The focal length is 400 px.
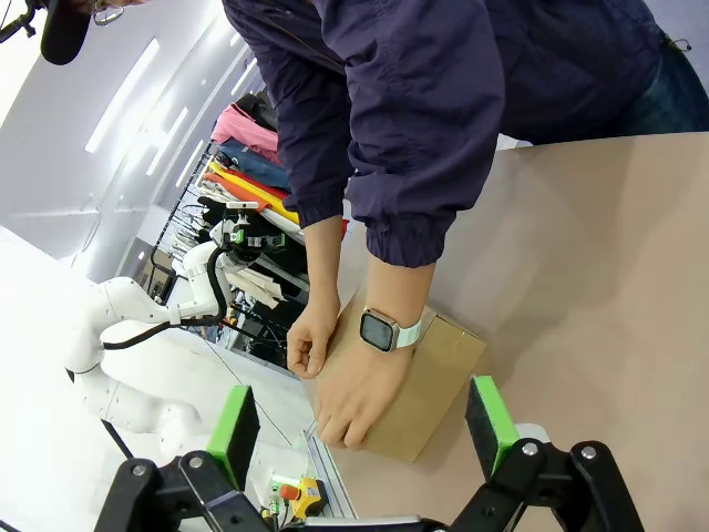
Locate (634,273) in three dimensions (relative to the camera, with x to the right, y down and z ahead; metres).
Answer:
(0.259, -0.001, 0.309)

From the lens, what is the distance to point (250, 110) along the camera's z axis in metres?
2.041

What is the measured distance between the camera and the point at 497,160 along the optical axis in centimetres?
61.5

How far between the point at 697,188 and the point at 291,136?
0.566m

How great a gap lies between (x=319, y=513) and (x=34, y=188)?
287.9cm

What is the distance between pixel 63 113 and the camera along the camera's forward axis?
2091 mm

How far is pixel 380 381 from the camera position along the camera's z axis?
1.326ft

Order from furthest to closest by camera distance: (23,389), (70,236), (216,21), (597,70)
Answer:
(216,21)
(70,236)
(23,389)
(597,70)

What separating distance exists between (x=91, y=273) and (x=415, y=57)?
5.453 metres

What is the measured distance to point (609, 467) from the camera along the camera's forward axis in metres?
0.091

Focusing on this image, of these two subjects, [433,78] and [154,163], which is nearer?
[433,78]

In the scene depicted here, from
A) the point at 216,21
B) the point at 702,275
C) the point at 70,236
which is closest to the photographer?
the point at 702,275

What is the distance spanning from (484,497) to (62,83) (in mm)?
2889

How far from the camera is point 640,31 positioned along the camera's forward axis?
1.087 ft

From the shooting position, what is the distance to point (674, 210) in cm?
28.7

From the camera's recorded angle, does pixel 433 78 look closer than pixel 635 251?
Yes

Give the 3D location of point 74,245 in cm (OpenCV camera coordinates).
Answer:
(-295.8, -30.9, 353.5)

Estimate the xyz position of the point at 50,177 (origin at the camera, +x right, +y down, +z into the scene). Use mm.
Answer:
(-2306, -734, 2372)

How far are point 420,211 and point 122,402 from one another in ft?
3.011

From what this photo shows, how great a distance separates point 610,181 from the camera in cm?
37.5

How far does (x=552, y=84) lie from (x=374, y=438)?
459 mm

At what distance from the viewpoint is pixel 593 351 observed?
0.319 meters

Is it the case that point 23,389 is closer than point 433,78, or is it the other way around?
point 433,78
